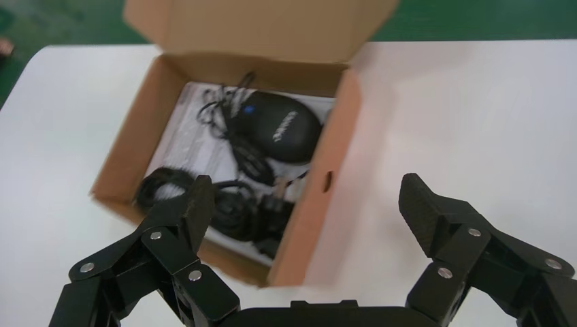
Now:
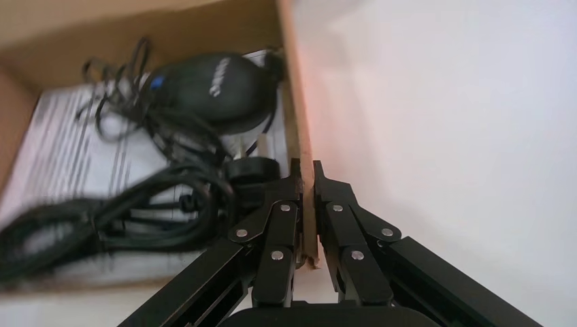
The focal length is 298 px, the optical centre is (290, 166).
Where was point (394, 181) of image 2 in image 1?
hidden
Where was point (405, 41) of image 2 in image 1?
[415, 100]
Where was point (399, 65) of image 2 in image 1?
[410, 121]
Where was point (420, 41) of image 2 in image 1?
[427, 99]
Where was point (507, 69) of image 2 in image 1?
[501, 123]
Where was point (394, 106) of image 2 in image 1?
[409, 157]
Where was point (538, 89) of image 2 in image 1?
[527, 140]
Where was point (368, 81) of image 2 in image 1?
[386, 135]
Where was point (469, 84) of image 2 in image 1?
[470, 136]
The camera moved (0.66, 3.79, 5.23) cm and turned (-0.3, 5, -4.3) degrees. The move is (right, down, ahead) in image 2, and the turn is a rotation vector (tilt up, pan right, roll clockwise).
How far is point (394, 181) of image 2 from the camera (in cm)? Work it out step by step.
Match in image 1: hidden, so can't triangulate
Depth ≈ 18.4 cm
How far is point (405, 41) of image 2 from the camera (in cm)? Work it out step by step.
Match in image 1: (415, 100)
Lens distortion: small
Corrected for the turn = (415, 100) rotated by (0.3, -5, 4.3) degrees = (390, 109)
Shift in y = 109 - 41 = 68 px
Pixels from centre = 109 - 166 = -57 px
Depth = (focal length · move down - pixels from centre · move ahead) / shift = (298 · 3.79 - (-57) · 5.23) / 68 = (1129.42 - (-298.11)) / 68 = 1427.53 / 68 = 21.0 cm
